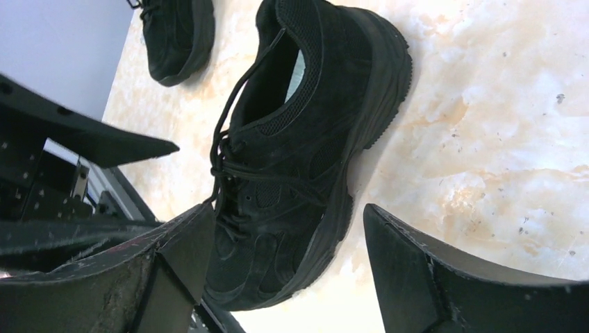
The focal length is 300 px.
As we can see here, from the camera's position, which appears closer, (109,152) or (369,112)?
(369,112)

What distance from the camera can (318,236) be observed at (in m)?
0.24

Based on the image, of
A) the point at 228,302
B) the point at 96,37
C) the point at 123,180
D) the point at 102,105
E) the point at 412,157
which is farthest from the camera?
the point at 102,105

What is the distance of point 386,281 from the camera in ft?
0.38

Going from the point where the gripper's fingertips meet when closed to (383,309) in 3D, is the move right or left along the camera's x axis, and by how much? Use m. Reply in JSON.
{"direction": "right", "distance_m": 0.039}

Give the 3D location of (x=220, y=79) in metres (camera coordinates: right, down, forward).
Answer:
(-0.099, -0.119, 0.400)

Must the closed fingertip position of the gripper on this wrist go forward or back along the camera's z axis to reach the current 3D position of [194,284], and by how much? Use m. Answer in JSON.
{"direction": "back", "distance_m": 0.027}

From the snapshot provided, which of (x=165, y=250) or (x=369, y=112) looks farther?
(x=369, y=112)

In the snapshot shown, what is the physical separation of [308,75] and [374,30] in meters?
0.07

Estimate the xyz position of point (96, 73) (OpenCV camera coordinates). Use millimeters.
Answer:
(-448, -216, 671)

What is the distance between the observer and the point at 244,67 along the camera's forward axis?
1.221 ft

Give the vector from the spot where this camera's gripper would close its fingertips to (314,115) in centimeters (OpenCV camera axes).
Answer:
(1.6, -5.4, 4.2)

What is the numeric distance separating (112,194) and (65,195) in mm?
380

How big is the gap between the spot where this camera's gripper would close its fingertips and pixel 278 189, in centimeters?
6.6

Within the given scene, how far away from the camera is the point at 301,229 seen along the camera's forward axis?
23.2cm

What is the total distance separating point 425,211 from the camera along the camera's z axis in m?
0.22

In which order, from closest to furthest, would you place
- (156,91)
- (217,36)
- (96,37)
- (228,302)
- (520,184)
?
(520,184)
(228,302)
(217,36)
(156,91)
(96,37)

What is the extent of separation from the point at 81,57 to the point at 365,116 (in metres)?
0.70

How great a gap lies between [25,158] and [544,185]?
0.34 metres

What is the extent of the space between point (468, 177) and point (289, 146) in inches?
4.93

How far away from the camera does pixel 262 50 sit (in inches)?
8.30

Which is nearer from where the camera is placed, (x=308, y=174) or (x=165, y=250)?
(x=165, y=250)

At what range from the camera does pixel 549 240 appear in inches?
6.88

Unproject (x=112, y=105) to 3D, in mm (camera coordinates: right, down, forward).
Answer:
(-391, -135, 638)

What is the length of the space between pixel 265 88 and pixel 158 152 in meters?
0.10

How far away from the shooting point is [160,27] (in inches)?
15.22

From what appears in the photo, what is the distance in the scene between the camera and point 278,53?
0.20m
